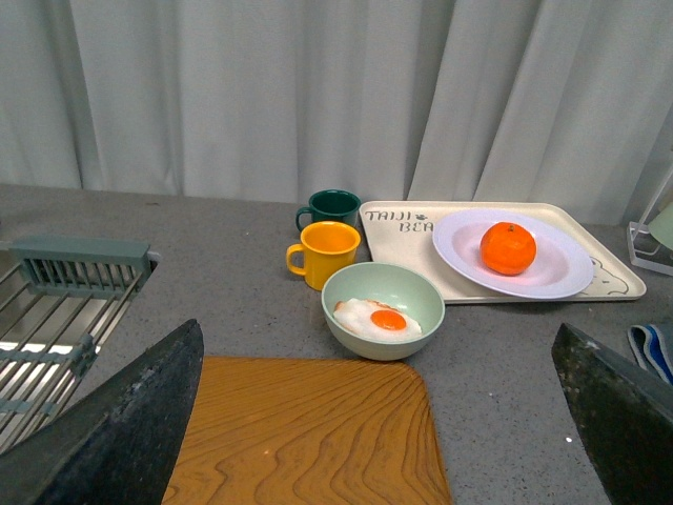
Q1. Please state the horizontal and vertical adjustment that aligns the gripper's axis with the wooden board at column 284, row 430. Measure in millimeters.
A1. left by 55; down by 247

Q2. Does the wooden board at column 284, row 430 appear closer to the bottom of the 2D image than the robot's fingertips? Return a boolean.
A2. True

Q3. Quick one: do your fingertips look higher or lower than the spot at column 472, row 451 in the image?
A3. Higher

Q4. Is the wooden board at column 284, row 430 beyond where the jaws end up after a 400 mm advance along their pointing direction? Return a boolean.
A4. False

